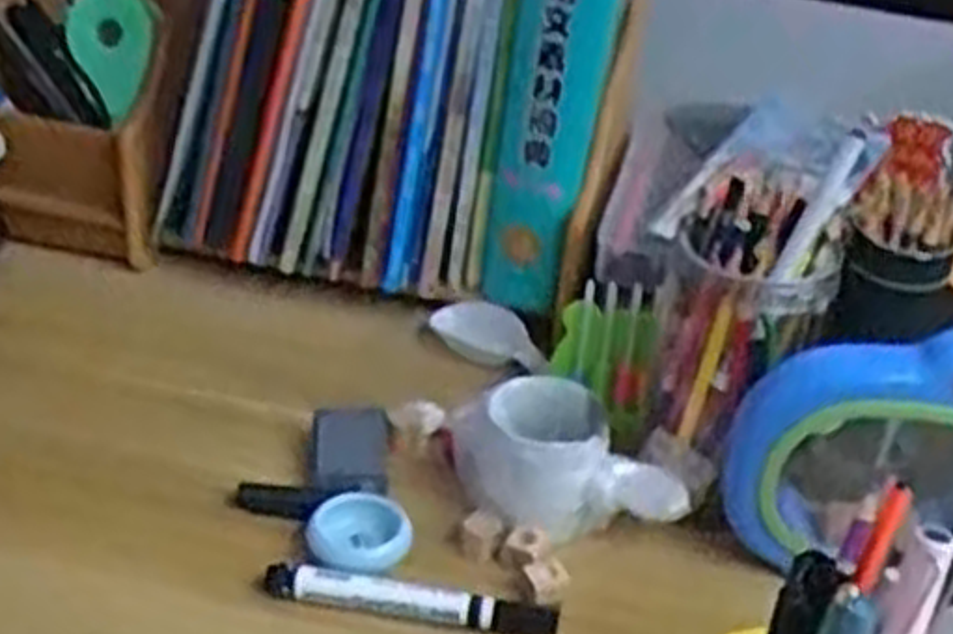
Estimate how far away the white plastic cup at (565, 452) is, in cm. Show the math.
Edge pixels: (460, 482), (686, 484)
Actual size: about 11.5 cm
Apparent size = sqrt((686 - 460)^2 + (484 - 482)^2) = 226 px
Focal length: about 1370 px
Depth = focal length * actual size / apparent size = 1370 * 11.5 / 226 = 69.7 cm
